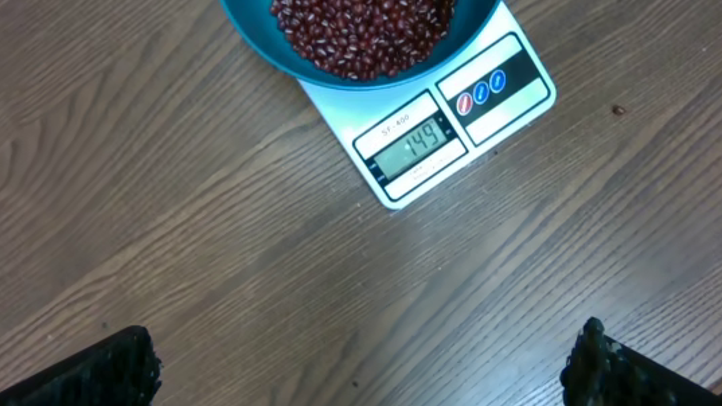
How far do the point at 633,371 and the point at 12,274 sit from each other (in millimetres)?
440

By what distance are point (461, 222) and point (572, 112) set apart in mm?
120

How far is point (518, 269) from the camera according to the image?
13.33 inches

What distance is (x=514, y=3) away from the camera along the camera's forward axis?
1.075 feet

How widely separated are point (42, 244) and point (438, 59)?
0.34 metres

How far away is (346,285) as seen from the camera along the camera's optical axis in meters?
0.35

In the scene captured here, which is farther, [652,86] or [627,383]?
[652,86]

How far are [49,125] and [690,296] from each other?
0.53 meters

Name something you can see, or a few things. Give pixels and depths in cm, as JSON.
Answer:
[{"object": "bare wooden table", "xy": [141, 196], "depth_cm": 35.2}, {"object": "display", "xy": [412, 144], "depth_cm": 32.1}]

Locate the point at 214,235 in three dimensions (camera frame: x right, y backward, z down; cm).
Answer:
(-11.7, -35.0, 2.6)

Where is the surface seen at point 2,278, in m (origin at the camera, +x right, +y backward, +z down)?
(-0.295, -0.362, 0.062)

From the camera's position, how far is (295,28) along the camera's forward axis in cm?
28.9

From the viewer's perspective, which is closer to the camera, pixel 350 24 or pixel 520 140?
pixel 350 24

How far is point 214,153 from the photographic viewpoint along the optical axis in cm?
34.7

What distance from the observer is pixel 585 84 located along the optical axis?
32.8 centimetres

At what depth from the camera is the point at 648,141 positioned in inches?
12.91

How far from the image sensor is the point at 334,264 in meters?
0.35

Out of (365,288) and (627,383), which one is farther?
(365,288)
